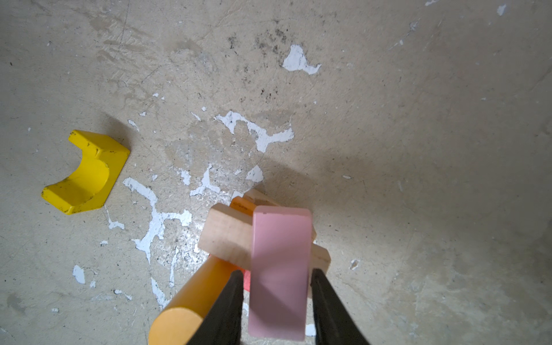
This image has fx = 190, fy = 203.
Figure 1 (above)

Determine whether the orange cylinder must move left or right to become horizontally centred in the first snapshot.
right
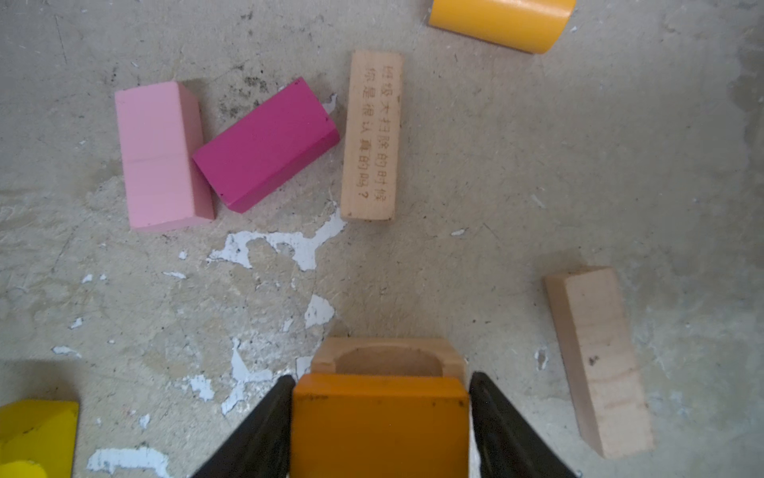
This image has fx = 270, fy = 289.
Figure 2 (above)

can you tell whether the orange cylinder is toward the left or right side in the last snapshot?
right
